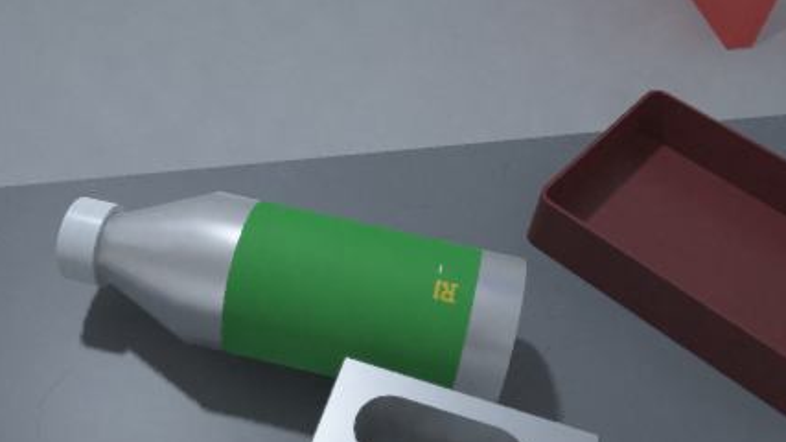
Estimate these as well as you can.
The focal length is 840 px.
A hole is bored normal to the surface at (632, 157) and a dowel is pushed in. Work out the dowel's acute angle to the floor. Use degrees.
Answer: 90
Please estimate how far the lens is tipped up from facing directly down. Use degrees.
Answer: 42
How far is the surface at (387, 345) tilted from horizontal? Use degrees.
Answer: 61
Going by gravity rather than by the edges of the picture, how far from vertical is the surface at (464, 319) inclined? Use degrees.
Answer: 59
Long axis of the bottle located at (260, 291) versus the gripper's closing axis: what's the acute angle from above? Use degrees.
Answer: 12
